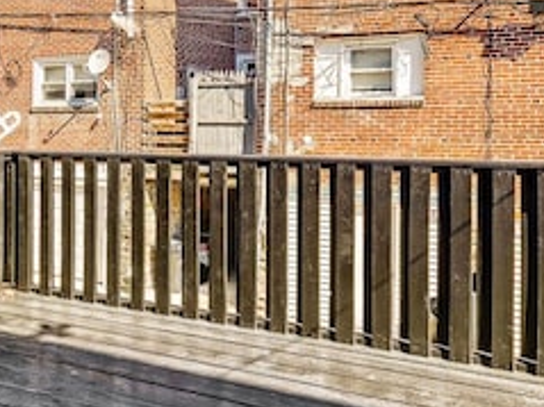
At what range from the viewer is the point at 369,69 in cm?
1134

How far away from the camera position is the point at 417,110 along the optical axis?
35.8 ft

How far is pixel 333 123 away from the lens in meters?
11.5

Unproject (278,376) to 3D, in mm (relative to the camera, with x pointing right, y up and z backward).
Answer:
(27, -838, -3818)

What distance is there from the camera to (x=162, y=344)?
4327 mm

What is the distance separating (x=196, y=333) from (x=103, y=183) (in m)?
1.33

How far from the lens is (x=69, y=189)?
5.23 m

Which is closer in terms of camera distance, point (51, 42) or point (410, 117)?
point (410, 117)

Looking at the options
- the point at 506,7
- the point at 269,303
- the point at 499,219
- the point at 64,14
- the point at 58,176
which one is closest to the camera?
the point at 499,219

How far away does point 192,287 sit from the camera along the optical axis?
4.88 metres

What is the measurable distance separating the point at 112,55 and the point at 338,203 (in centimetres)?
1060

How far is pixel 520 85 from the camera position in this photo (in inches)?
403

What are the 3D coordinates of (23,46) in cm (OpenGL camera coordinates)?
(-517, 327, -1497)

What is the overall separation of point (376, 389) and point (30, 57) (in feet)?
43.1

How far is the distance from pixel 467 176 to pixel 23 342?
264 cm

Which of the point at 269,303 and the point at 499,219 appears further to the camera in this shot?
the point at 269,303

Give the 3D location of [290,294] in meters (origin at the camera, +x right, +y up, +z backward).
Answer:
(0.11, -0.55, -4.75)

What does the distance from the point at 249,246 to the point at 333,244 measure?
57cm

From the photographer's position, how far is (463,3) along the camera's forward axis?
1047cm

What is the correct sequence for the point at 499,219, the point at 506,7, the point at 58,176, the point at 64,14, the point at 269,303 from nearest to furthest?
the point at 499,219 < the point at 269,303 < the point at 58,176 < the point at 506,7 < the point at 64,14

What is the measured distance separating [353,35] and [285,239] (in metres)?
7.39

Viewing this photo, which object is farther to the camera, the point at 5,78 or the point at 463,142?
the point at 5,78

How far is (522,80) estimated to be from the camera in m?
10.2
